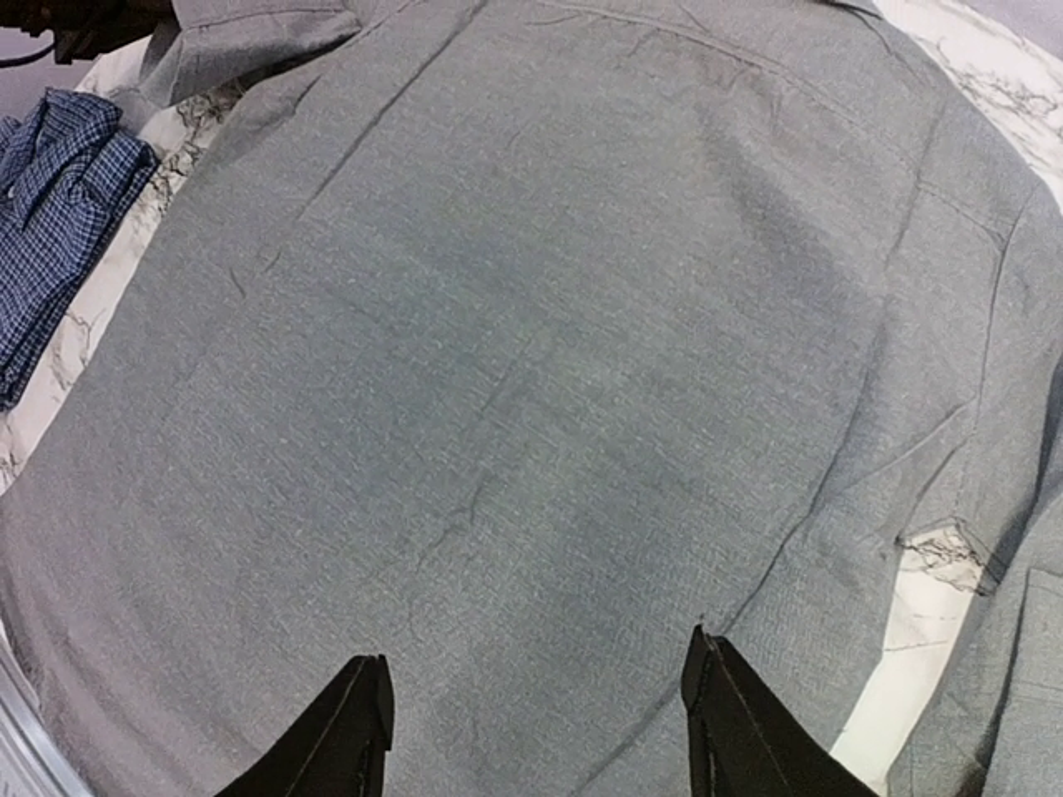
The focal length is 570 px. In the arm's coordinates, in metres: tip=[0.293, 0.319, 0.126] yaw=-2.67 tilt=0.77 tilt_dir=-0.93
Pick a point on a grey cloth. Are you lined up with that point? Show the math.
Grey cloth: pixel (552, 336)
Going straight down, the gripper lands at: (571, 624)
Gap right in the picture ~ -0.004 m
Gap up in the picture ~ 0.112 m
Picture right, in the arm's axes = (cos(yaw), sin(yaw)) = (cos(-2.67), sin(-2.67)) = (-0.891, -0.454)
Picture up, in the arm's axes = (-sin(yaw), cos(yaw)) = (0.454, -0.891)
Move = gap right * picture right + gap up * picture up = -0.004 * (-0.891, -0.454) + 0.112 * (0.454, -0.891) = (0.054, -0.098) m
Goal = tip + move = (0.293, 0.319) + (0.054, -0.098) = (0.347, 0.221) m
Distance to move = sqrt(0.054**2 + (-0.098)**2) = 0.112 m
Lined up (within 0.02 m)? 0.112 >= 0.02, so no
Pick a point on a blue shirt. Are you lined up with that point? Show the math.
Blue shirt: pixel (75, 173)
Going straight down, the gripper lands at: (571, 624)
Gap right in the picture ~ -0.324 m
Gap up in the picture ~ 0.262 m
Picture right, in the arm's axes = (cos(yaw), sin(yaw)) = (cos(-2.67), sin(-2.67)) = (-0.891, -0.454)
Picture up, in the arm's axes = (-sin(yaw), cos(yaw)) = (0.454, -0.891)
Move = gap right * picture right + gap up * picture up = -0.324 * (-0.891, -0.454) + 0.262 * (0.454, -0.891) = (0.408, -0.086) m
Goal = tip + move = (0.293, 0.319) + (0.408, -0.086) = (0.701, 0.233) m
Distance to move = sqrt(0.408**2 + (-0.086)**2) = 0.417 m
Lined up (within 0.02 m)? 0.417 >= 0.02, so no
